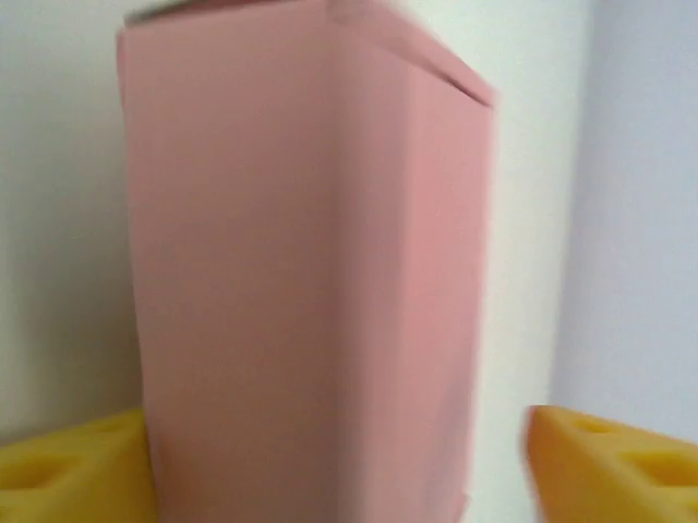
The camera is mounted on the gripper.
Query: I'd like the distance from the camera to the spot at (38, 84). (in centimeters) Number only.
Result: 7.5
Query: Of the spot at (320, 315) and the spot at (593, 230), which lies nearer to the camera?
Result: spot at (320, 315)
Query: Report the depth value at the spot at (183, 330). (in centimeters) Number only.
Result: 7.0
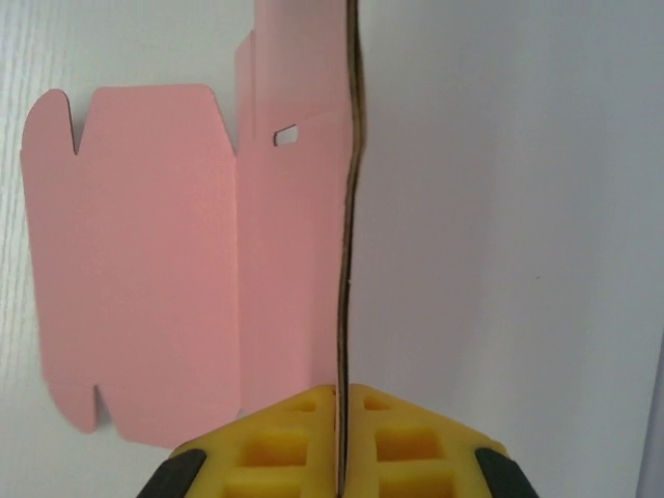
Query: I'd like the distance from the camera to the spot at (354, 283). (in centimeters) Number only.
Result: 31.6
Query: Of the spot at (500, 188) and the spot at (228, 59), which lies nearer to the camera?
Result: spot at (228, 59)
Query: Report the depth value at the spot at (230, 55). (in centimeters) Number only.
Result: 27.2
